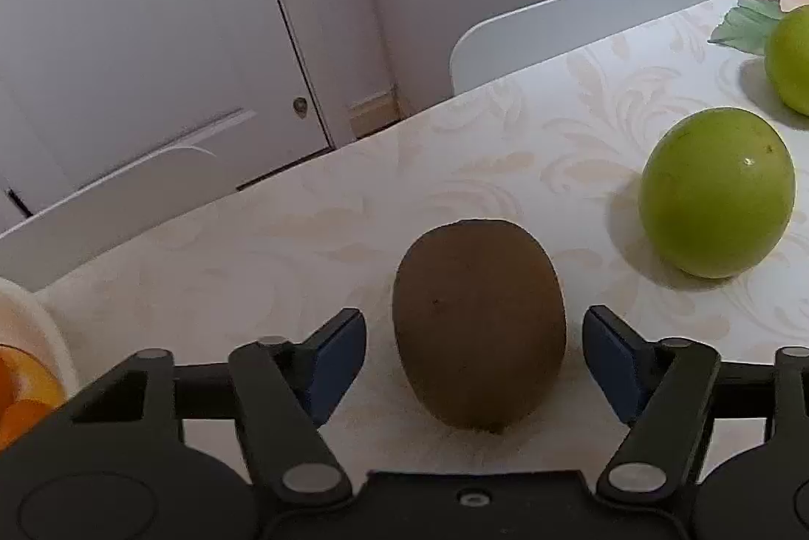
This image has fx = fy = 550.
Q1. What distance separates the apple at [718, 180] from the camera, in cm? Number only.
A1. 14.9

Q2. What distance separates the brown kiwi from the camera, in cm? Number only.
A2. 14.6

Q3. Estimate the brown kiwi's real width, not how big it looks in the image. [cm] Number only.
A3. 4.7

